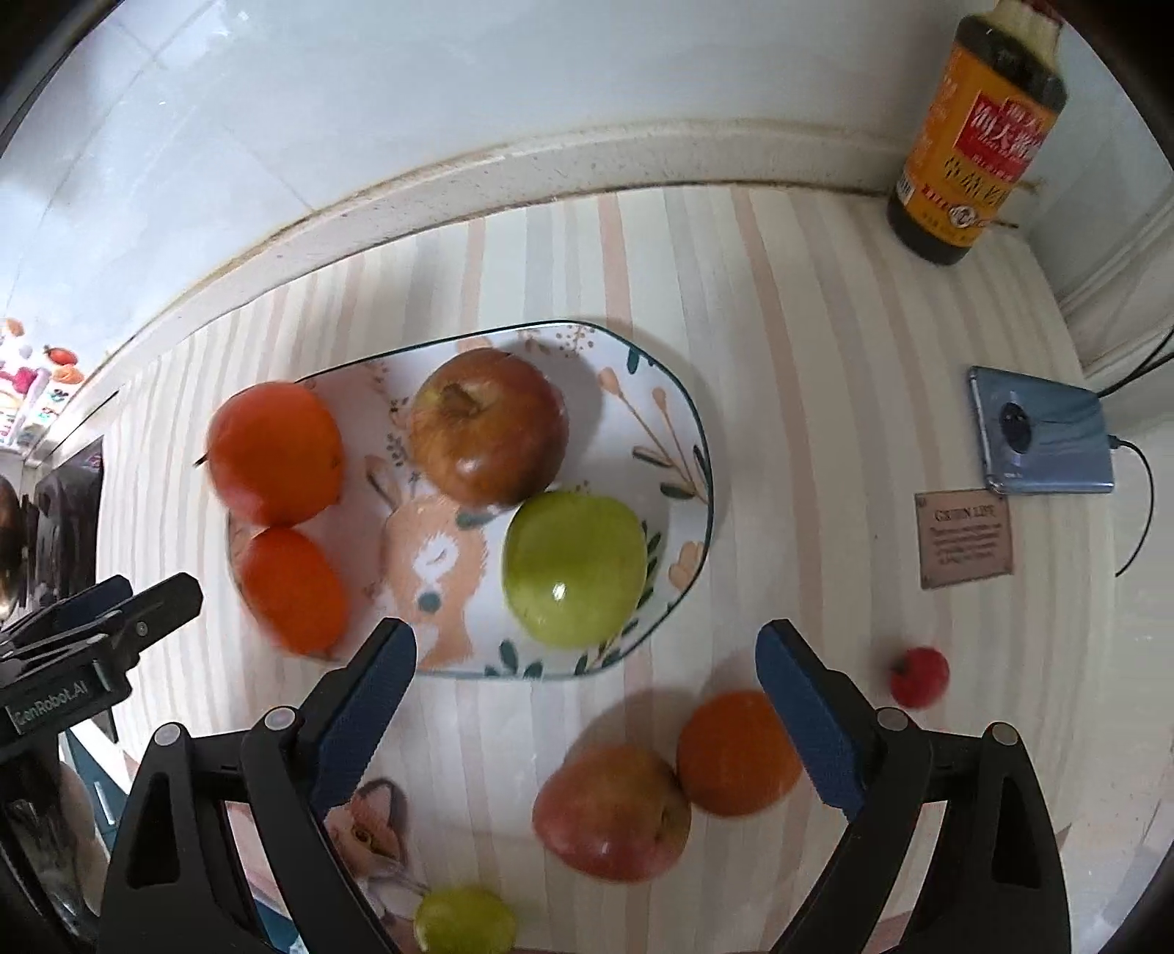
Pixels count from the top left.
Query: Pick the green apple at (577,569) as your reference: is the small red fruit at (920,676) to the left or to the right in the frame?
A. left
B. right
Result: B
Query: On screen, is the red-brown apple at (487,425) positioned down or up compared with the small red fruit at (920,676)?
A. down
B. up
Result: B
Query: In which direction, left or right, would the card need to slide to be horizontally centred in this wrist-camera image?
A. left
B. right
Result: A
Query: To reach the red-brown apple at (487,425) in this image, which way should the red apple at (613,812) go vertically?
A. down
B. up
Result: B
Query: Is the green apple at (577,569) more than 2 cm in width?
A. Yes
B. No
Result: A
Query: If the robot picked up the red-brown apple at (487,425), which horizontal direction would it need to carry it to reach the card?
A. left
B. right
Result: B
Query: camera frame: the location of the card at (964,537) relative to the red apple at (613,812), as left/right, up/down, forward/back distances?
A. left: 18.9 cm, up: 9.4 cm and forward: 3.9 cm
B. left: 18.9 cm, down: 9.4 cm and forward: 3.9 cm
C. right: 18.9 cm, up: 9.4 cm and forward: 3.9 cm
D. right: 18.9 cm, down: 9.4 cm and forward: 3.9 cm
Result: C
